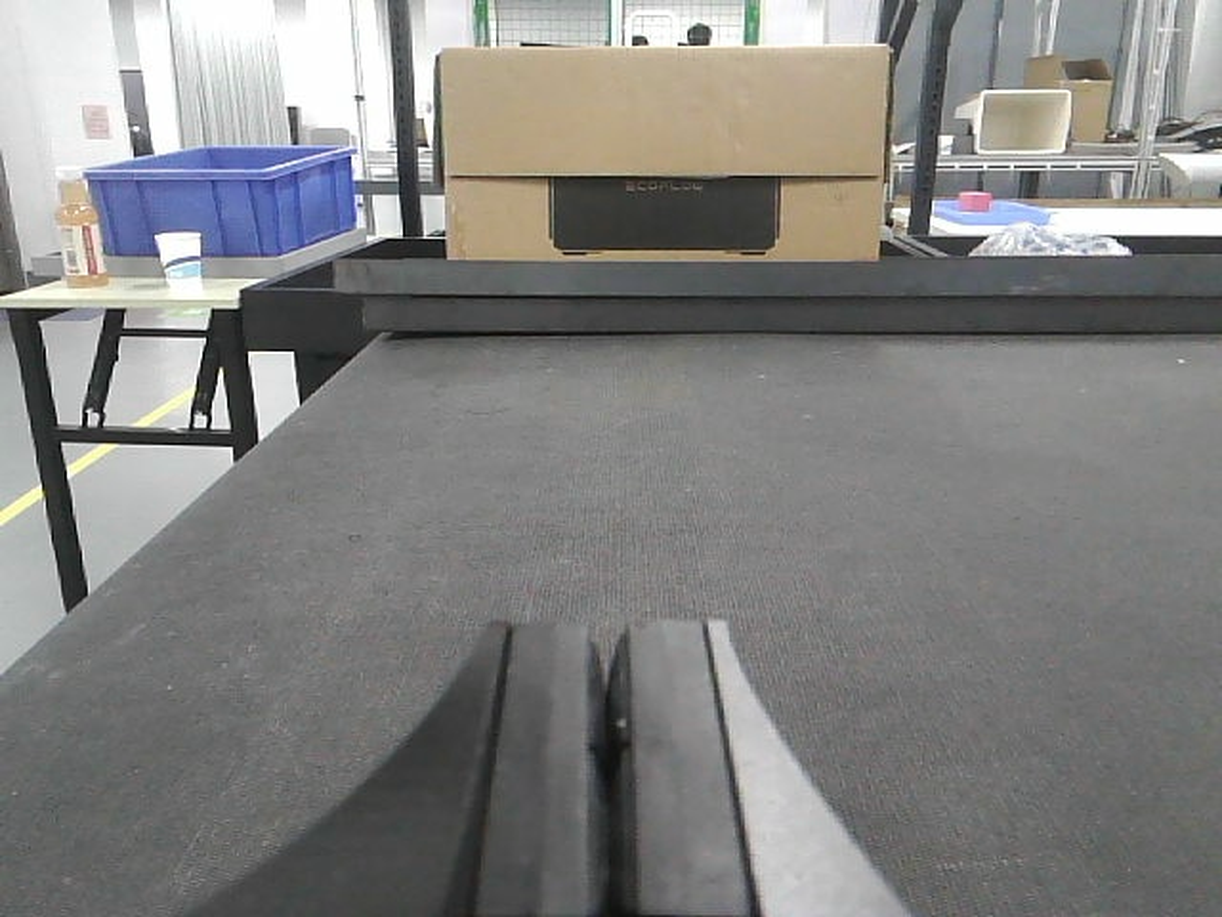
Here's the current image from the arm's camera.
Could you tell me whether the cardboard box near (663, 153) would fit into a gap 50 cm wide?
yes
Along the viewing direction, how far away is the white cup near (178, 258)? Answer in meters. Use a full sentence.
The estimated depth of the white cup near (178, 258) from the camera is 1.510 m.
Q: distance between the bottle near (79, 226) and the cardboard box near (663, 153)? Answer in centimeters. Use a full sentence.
The real-world distance between the bottle near (79, 226) and the cardboard box near (663, 153) is approximately 105.3 cm.
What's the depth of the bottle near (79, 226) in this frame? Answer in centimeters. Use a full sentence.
Measured from the camera, the bottle near (79, 226) is 152.5 cm away.
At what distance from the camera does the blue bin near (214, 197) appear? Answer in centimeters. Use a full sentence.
Looking through the camera, the blue bin near (214, 197) is about 157.1 cm away.
